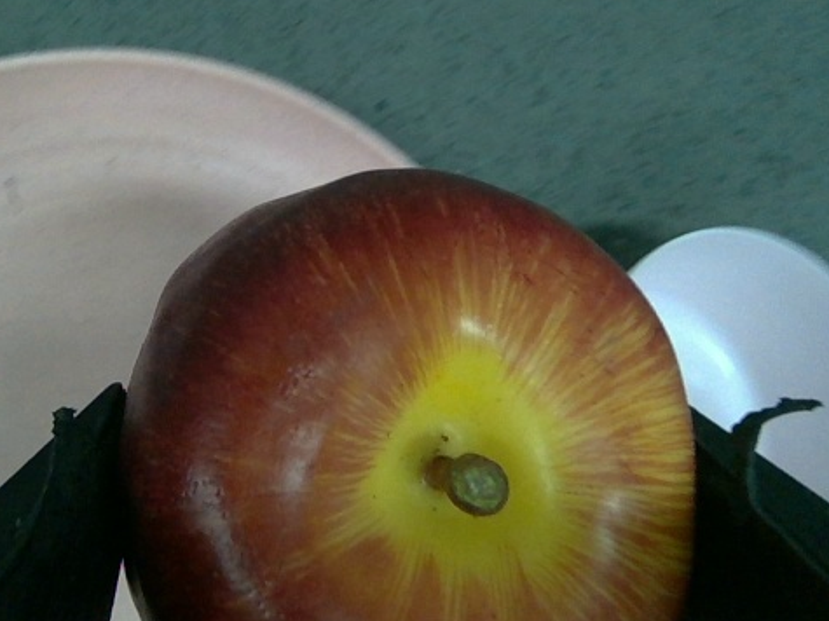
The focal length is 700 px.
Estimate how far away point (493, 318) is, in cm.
7.6
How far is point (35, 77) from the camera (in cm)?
17.6
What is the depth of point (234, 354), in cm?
7.4
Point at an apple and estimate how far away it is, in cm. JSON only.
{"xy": [409, 443], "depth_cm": 7.3}
